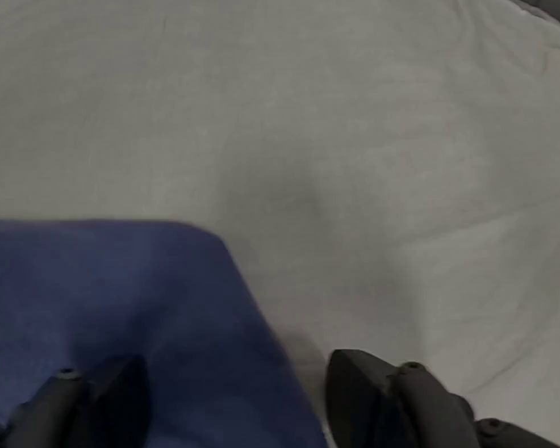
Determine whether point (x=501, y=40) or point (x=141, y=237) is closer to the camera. Point (x=141, y=237).
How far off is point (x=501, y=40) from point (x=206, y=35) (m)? 0.321 m.
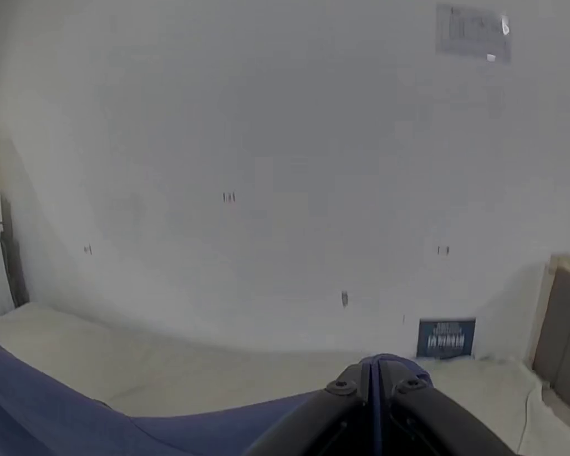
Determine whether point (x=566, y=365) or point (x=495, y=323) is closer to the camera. Point (x=566, y=365).
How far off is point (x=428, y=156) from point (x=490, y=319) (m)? 0.540 m.
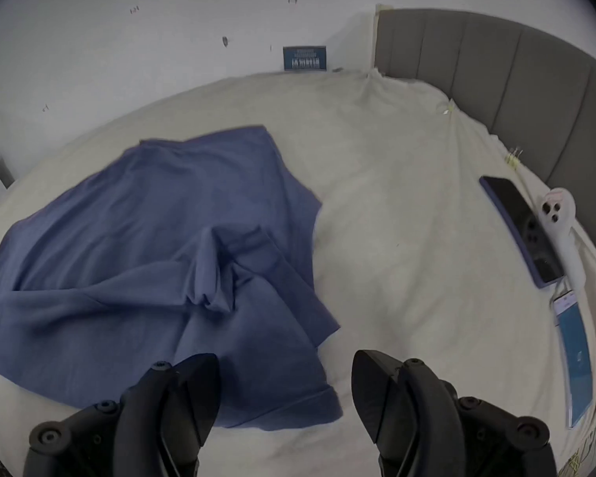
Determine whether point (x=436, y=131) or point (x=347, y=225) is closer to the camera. Point (x=347, y=225).
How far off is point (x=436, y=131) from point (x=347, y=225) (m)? 0.282 m.
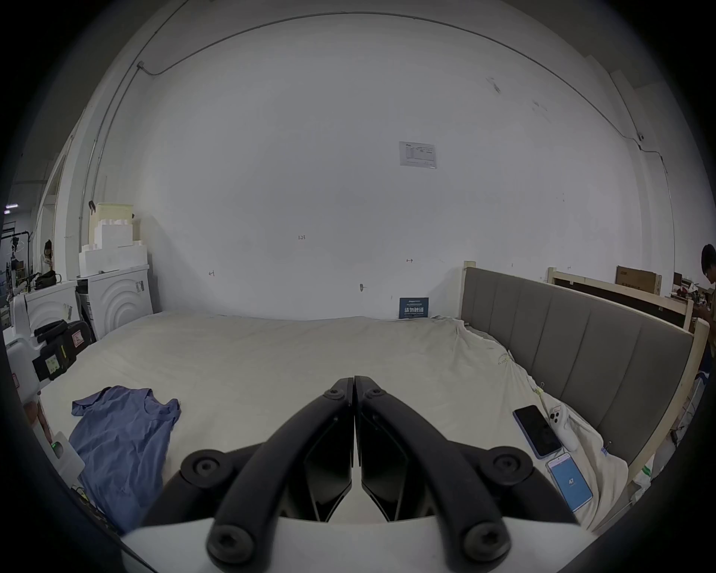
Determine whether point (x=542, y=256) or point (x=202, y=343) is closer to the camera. Point (x=202, y=343).
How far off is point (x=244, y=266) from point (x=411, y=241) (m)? 1.011 m.
